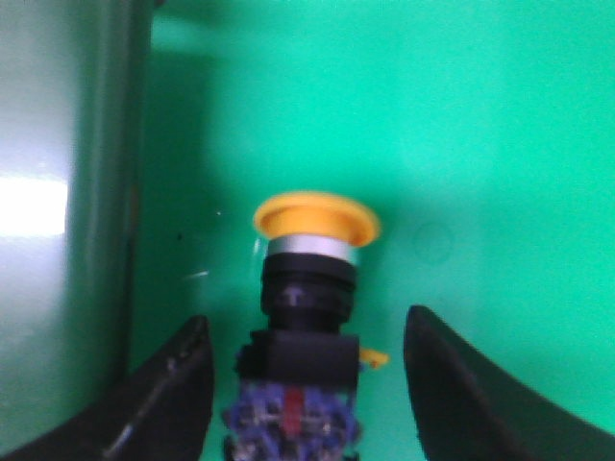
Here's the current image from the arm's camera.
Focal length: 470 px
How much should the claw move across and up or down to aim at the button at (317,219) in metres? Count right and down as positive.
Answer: [0.000, -0.027]
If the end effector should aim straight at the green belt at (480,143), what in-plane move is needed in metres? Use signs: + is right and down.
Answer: [0.066, -0.033]
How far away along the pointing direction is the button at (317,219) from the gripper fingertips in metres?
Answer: 0.020
